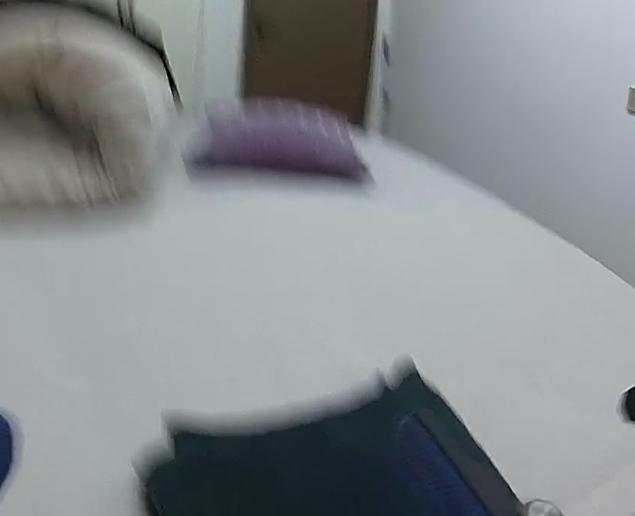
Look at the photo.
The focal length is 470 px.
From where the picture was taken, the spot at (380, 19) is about 3.11 meters away.
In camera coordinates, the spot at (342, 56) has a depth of 3.12 meters.
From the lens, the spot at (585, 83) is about 1.80 meters away.
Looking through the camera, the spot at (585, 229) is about 1.94 meters away.
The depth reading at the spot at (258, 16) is 2.81 meters.
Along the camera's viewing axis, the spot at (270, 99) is 3.08 meters out.
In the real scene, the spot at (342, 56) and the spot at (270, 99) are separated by 0.61 meters, point to point.
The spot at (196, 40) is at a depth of 2.48 meters.
